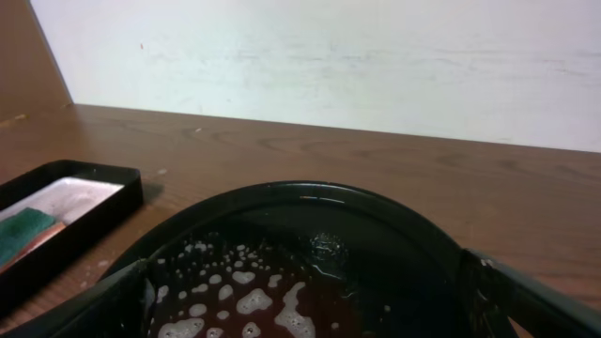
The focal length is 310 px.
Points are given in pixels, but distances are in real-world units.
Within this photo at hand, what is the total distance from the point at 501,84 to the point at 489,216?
253 mm

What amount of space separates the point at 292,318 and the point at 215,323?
0.220ft

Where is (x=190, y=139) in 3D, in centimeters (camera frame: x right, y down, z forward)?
(-22.2, -5.9, 62.9)

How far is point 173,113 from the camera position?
0.781 meters

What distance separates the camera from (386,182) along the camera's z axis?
449 millimetres

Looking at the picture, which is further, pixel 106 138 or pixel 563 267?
pixel 106 138

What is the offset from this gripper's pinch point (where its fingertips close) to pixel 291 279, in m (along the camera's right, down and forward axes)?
(-0.006, 0.076, 0.207)

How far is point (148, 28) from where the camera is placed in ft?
2.241

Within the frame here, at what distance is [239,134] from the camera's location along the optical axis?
63.3 cm

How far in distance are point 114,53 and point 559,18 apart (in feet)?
2.960

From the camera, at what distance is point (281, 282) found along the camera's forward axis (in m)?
0.299

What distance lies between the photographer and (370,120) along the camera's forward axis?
0.602 metres

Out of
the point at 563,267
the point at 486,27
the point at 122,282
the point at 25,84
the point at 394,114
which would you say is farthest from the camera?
the point at 25,84

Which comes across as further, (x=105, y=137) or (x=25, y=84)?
(x=25, y=84)

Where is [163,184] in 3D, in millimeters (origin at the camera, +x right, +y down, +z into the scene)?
(-211, 26, 479)

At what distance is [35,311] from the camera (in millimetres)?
290

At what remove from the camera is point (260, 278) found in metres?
0.304

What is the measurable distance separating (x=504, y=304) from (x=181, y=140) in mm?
630

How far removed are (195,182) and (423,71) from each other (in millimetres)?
426

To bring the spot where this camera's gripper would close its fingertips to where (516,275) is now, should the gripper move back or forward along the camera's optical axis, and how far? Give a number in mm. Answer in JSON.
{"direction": "back", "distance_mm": 21}

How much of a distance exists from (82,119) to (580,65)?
3.389 feet

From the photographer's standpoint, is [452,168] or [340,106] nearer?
[452,168]

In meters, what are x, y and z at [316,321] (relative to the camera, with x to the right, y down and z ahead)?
(0.017, 0.132, 0.261)

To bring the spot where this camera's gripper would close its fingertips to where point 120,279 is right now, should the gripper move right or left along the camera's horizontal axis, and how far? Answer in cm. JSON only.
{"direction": "left", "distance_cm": 4.6}

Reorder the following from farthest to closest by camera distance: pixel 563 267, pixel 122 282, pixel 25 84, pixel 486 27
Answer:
pixel 25 84, pixel 486 27, pixel 563 267, pixel 122 282

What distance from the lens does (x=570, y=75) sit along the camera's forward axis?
18.19 inches

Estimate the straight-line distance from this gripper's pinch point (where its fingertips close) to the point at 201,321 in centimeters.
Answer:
21.4
